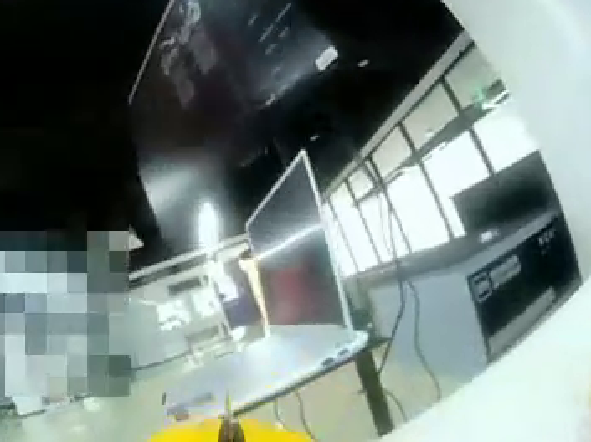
front-most of the surface at (335,200), the surface at (169,97):
the surface at (169,97)
depth reading for the surface at (493,400):
35 cm
depth reading for the surface at (273,278):
60 cm
